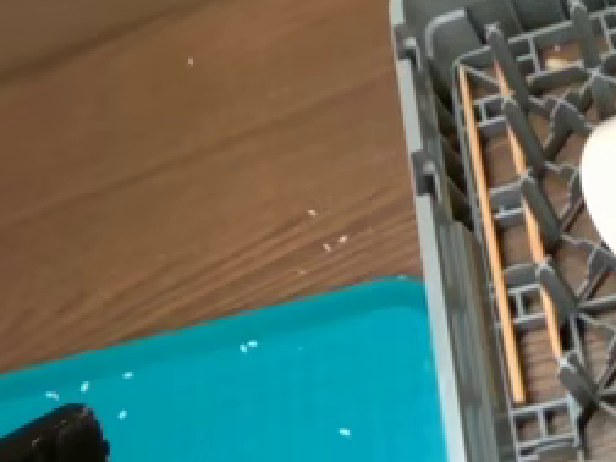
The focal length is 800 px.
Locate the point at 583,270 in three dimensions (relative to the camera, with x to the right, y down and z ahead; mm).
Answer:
(169, 25, 472)

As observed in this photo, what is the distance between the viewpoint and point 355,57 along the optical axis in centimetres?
63.7

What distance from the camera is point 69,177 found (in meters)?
0.728

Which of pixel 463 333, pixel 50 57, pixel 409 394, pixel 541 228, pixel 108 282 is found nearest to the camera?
pixel 463 333

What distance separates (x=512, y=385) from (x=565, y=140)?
16.7 centimetres

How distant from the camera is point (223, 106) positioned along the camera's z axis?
26.80 inches

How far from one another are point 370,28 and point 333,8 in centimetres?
4.6

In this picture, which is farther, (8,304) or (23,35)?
(23,35)

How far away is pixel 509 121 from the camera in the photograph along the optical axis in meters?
0.496

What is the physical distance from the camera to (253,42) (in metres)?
0.696

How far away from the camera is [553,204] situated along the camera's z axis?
49.9cm

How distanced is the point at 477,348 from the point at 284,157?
25.7cm

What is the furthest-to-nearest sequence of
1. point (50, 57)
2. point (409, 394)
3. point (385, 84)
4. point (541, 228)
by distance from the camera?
point (50, 57) > point (385, 84) > point (409, 394) > point (541, 228)

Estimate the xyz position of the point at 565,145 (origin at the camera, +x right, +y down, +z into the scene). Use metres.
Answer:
(0.173, -0.057, 0.511)

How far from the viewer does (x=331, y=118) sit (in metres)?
0.622

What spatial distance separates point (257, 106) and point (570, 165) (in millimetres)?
274

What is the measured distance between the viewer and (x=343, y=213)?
1.911 ft

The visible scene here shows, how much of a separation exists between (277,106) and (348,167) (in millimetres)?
95

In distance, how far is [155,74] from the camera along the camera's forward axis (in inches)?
28.91

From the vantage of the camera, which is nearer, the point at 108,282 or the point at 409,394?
the point at 409,394

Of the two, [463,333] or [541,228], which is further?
[541,228]

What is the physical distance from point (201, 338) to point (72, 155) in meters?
0.243

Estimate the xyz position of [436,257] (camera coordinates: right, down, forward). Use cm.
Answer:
(6.8, 1.4, 41.7)
